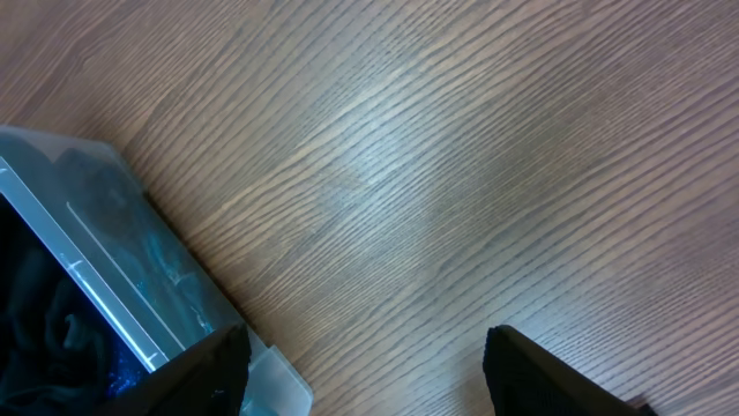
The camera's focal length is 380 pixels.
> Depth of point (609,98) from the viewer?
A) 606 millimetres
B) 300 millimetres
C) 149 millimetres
B
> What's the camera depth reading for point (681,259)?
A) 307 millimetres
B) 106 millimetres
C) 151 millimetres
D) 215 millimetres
A
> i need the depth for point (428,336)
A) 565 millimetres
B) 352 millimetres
B
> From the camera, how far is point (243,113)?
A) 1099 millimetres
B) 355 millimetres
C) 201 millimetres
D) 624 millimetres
B
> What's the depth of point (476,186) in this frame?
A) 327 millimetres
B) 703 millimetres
A
